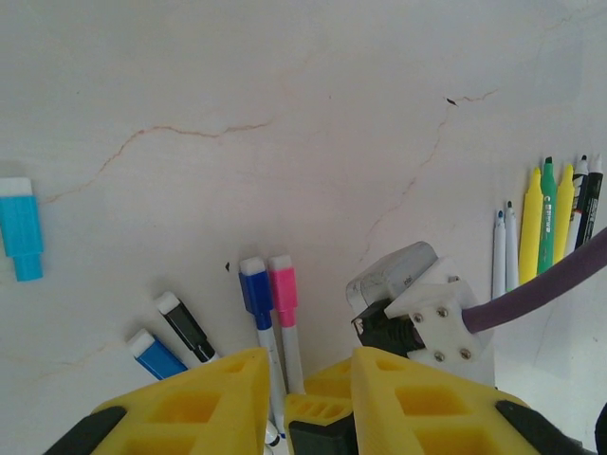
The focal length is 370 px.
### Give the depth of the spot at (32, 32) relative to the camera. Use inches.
6.1

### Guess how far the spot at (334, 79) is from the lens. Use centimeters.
23.7

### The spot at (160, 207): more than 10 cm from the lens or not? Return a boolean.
True

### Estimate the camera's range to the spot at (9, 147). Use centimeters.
15.3

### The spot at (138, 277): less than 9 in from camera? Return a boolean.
True

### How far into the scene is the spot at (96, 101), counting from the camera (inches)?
6.6

